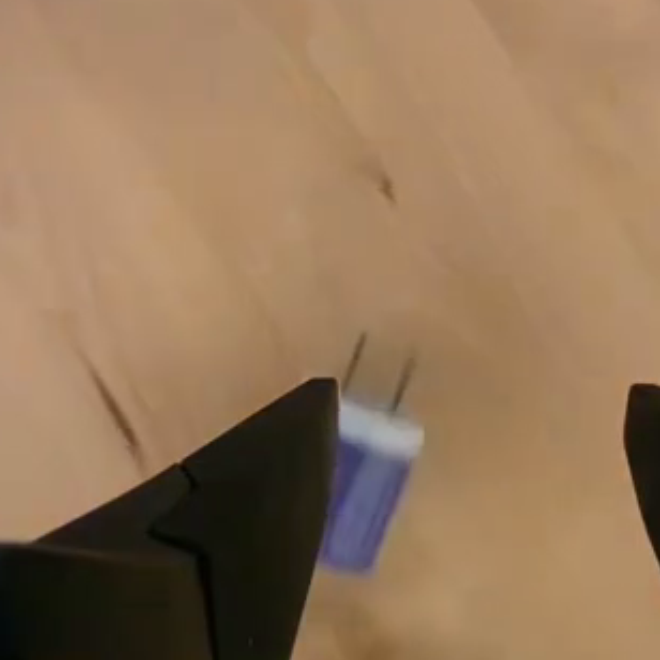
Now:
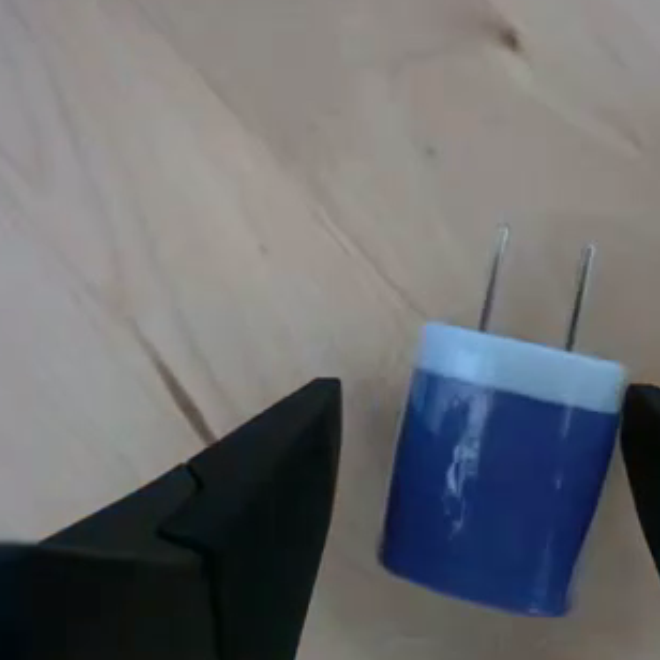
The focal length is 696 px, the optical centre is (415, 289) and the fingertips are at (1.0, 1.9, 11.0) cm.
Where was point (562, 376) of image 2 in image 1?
[387, 433]
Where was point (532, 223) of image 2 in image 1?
[383, 321]
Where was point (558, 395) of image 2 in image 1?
[384, 444]
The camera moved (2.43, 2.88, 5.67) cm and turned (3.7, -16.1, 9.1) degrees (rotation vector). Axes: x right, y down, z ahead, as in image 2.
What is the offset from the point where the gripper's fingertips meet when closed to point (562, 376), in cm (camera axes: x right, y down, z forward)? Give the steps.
Match in image 1: (387, 433)
Lens distortion: small
Corrected for the turn = (387, 433) rotated by (-3.7, 16.1, -9.1) degrees = (615, 473)
Parallax in y = 473 − 376 = 97 px
Pixels from centre = 473 − 289 = 184 px
Depth = (focal length × move down − pixels from centre × move ahead) / parallax = (696 × 2.88 − 184 × 5.67) / 97 = (2004.48 − 1043.28) / 97 = 961.2 / 97 = 9.9 cm
Right of the camera = (x − centre x) × depth / focal length = (562 − 415) × 9.9 / 696 = 2.1 cm
Down from the camera = (y − centre y) × depth / focal length = (376 − 289) × 9.9 / 696 = 1.2 cm
Offset = (right, down, depth) − fingertips = (2.1, 1.2, 9.9) − (1.0, 1.9, 11.0) = (1.1, -0.7, -1.1) cm
Would the fingertips close on that exact spot? yes
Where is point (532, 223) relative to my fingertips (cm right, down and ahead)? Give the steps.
Match in image 1: (383, 321)
Lens distortion: small
Corrected for the turn = (383, 321) rotated by (-3.7, 16.1, -9.1) degrees = (591, 357)
Parallax in y = 357 − 223 = 134 px
Pixels from centre = 357 − 289 = 68 px
Depth = (focal length × move down − pixels from centre × move ahead) / parallax = (696 × 2.88 − 68 × 5.67) / 134 = (2004.48 − 385.56) / 134 = 1618.92 / 134 = 12.1 cm
Right of the camera = (x − centre x) × depth / focal length = (532 − 415) × 12.1 / 696 = 2.0 cm
Down from the camera = (y − centre y) × depth / focal length = (223 − 289) × 12.1 / 696 = -1.1 cm
Offset = (right, down, depth) − fingertips = (2.0, -1.1, 12.1) − (1.0, 1.9, 11.0) = (1.0, -3.0, 1.1) cm
Would the fingertips close on that exact spot? no
